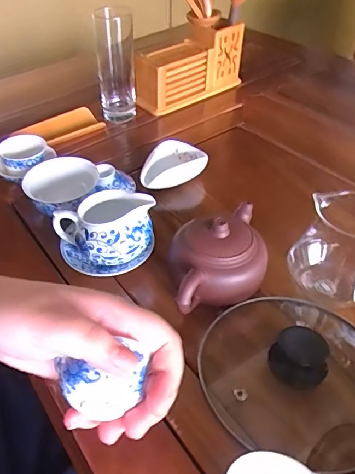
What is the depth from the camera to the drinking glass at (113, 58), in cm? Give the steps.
Opposite edges: (111, 6), (122, 122)
Actual size across the line of sight ≈ 18.9 cm
Apparent size = √((122 - 111)² + (122 - 6)²) = 117 px
Focal length ≈ 410 px
Depth = focal length × actual size / apparent size = 410 × 18.9 / 117 = 66.2 cm
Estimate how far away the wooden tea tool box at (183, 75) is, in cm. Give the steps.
Opposite edges: (135, 86), (243, 43)
Actual size across the line of sight ≈ 20.5 cm
Apparent size = √((243 - 135)² + (86 - 43)²) = 116 px
Depth = focal length × actual size / apparent size = 410 × 20.5 / 116 = 72.5 cm
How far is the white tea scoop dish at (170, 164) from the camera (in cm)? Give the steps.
Opposite edges: (143, 164), (207, 164)
Actual size across the line of sight ≈ 8.7 cm
Apparent size = 207 - 143 = 64 px
Depth = focal length × actual size / apparent size = 410 × 8.7 / 64 = 55.7 cm
